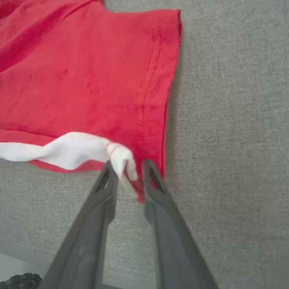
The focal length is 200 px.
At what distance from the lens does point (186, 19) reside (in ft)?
0.455

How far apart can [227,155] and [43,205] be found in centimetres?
14.9

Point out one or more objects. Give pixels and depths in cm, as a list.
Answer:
- garment (60, 79): 15.6 cm

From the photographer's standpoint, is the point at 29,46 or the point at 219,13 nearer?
the point at 219,13

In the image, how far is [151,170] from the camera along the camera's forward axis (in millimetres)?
93

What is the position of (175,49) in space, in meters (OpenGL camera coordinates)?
(0.020, 0.059, -0.123)

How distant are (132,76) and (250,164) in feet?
0.284

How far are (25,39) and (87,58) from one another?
0.086 m

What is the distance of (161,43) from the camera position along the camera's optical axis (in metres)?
0.125

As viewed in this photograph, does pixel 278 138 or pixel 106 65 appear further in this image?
pixel 106 65

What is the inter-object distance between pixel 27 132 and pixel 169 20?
0.452ft

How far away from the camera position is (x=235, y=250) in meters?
0.107

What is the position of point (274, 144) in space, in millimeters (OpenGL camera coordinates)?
(67, 0, -104)

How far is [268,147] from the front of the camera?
10.5 centimetres

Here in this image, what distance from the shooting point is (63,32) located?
0.546 feet

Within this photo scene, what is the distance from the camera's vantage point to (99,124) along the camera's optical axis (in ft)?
0.434

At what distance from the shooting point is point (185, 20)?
139 millimetres
